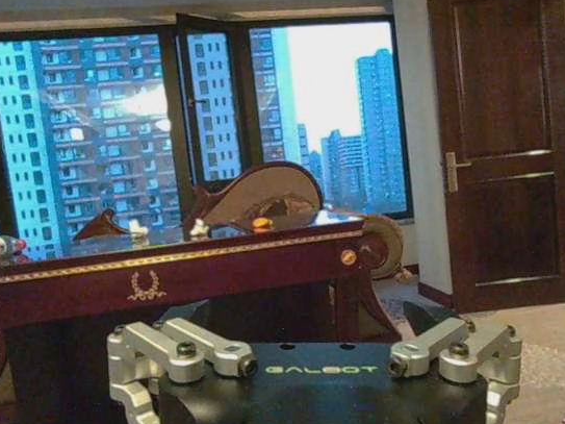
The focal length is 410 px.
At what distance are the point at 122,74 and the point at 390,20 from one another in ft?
6.54

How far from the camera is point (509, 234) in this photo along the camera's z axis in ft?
7.99

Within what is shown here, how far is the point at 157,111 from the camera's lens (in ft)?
9.19

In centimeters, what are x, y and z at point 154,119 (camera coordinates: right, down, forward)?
(-87.9, -63.8, 279.9)

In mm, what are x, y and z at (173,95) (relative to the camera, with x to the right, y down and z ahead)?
(-754, -806, 2810)

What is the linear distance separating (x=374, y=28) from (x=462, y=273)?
6.272 feet

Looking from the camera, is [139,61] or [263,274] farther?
[139,61]

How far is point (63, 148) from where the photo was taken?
2685 mm

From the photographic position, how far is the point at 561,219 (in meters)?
2.45

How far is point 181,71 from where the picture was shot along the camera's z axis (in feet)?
8.98

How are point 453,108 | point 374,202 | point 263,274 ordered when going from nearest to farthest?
point 263,274 < point 453,108 < point 374,202

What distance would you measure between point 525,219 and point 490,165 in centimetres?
42.2

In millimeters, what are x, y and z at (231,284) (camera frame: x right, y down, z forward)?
(-127, 181, 1016)

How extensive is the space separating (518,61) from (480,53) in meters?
0.25

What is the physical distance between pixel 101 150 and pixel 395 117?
215.7 cm

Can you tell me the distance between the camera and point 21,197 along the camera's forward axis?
8.681ft

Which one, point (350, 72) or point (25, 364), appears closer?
point (25, 364)

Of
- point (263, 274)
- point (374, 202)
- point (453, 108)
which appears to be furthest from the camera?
point (374, 202)

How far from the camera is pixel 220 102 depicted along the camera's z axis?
285.4cm

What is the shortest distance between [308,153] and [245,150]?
0.47 m

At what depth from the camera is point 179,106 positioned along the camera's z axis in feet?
9.25

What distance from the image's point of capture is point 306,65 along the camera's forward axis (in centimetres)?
298.0

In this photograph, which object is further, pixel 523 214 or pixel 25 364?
pixel 523 214
